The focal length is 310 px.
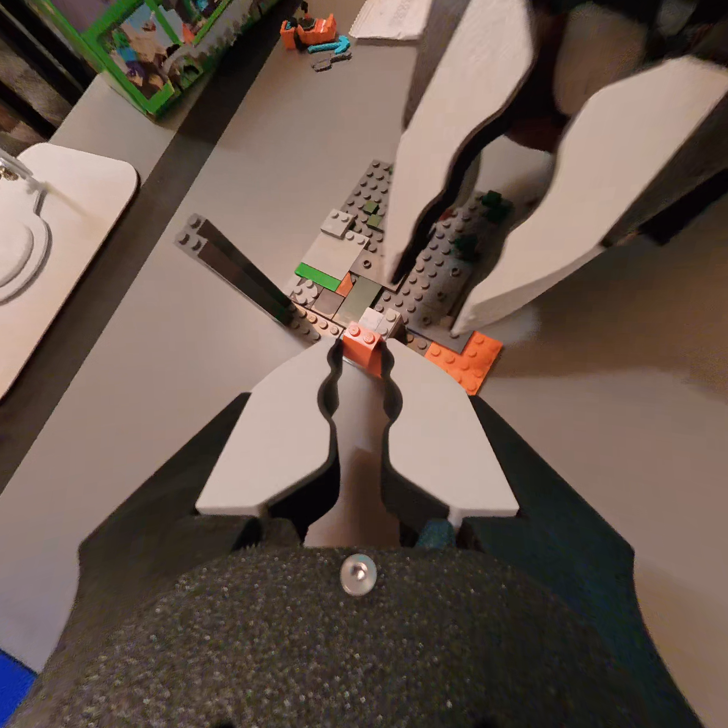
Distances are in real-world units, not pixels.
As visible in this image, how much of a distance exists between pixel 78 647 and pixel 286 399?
59mm

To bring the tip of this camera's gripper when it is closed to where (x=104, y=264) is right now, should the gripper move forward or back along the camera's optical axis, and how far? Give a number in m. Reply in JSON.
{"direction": "forward", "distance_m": 0.095}

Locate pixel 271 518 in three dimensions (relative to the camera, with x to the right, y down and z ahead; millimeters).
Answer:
(-18, 31, 61)

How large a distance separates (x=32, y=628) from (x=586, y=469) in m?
0.311

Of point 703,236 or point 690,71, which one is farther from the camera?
point 703,236

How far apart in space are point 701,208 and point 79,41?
1.249 feet

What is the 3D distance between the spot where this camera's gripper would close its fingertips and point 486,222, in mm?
108

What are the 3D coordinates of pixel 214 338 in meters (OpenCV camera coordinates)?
(-0.098, -0.017, 0.200)

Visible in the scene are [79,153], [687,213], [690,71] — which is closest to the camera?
[690,71]

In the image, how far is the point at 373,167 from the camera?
206mm

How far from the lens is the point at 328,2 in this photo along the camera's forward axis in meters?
0.263

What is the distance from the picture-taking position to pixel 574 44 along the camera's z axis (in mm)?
97

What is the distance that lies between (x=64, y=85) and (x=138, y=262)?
1810 millimetres

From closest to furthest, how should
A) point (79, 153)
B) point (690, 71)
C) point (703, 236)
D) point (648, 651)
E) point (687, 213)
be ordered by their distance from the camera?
point (648, 651) < point (690, 71) < point (687, 213) < point (703, 236) < point (79, 153)

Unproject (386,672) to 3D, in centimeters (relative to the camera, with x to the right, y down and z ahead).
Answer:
(0.3, 4.0, 4.0)

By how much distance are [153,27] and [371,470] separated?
0.361 metres

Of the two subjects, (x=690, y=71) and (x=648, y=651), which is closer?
(x=648, y=651)

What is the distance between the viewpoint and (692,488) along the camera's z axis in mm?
130

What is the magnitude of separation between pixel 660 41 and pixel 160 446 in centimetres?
26.5

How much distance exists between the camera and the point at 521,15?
85 millimetres

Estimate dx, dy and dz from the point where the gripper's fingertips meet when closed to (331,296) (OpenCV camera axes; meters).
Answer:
(-0.019, -0.032, 0.043)

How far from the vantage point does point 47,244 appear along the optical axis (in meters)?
0.249

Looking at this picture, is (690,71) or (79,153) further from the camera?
(79,153)

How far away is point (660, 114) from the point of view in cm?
7.8

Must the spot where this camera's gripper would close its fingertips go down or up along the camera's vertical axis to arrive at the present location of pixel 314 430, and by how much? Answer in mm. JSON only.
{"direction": "down", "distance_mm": 27}

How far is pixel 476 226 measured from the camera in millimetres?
178

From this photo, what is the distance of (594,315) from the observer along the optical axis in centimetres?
15.5
